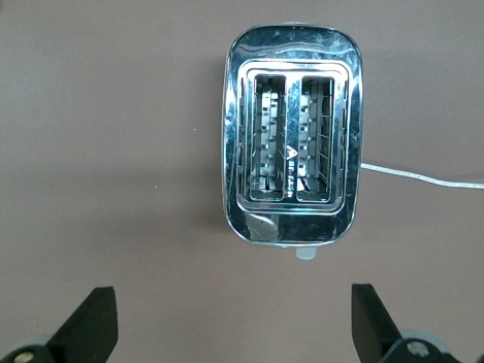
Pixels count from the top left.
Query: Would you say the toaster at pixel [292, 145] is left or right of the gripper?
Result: The toaster at pixel [292, 145]? right.
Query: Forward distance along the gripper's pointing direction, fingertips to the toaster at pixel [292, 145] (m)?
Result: About 0.283 m.
